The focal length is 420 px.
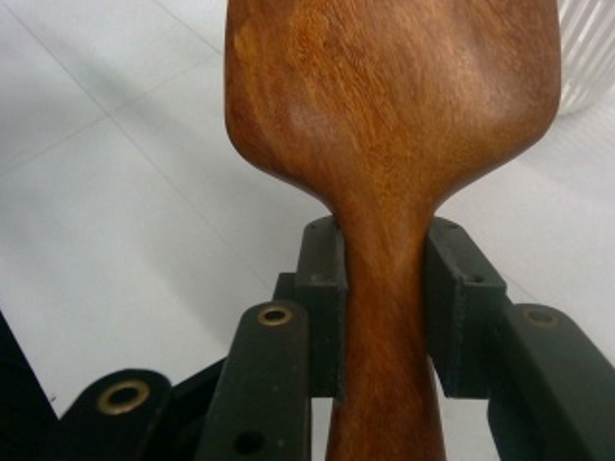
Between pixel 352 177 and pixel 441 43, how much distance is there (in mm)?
30

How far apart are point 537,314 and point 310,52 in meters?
0.06

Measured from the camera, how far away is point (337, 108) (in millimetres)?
80

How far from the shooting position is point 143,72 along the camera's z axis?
1.040ft

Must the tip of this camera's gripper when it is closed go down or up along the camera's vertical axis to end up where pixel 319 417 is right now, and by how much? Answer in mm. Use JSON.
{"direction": "down", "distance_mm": 77}

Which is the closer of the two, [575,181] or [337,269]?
[337,269]

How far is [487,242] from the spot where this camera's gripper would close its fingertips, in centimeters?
13.5

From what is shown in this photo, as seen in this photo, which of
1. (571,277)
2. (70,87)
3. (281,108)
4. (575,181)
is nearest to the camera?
(281,108)

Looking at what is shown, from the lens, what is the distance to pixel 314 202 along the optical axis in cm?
24.5

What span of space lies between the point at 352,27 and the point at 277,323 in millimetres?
56

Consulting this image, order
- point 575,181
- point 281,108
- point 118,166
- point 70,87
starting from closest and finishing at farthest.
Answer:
point 281,108
point 575,181
point 118,166
point 70,87

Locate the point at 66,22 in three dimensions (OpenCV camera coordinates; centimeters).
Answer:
(-19.6, -17.1, 35.6)

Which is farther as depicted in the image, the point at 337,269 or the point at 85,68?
the point at 85,68

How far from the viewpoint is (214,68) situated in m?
0.31

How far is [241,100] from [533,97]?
0.189ft

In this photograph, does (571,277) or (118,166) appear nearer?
(571,277)

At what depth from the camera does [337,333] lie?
71 millimetres

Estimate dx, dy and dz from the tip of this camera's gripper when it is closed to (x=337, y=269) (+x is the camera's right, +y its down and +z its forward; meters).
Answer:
(-0.013, 0.000, -0.039)

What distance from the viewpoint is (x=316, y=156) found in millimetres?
82

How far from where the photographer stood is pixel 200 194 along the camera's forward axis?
255mm

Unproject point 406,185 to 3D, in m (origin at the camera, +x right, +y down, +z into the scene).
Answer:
(0.019, -0.009, 0.079)

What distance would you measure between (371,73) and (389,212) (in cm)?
2.6

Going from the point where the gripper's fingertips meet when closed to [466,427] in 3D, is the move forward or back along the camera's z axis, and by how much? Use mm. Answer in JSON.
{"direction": "forward", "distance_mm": 67}

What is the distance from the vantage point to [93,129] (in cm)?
29.1

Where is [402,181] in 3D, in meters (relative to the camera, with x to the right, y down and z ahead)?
(0.018, -0.009, 0.079)

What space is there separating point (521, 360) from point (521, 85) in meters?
0.05

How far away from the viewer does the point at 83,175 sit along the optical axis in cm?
27.2
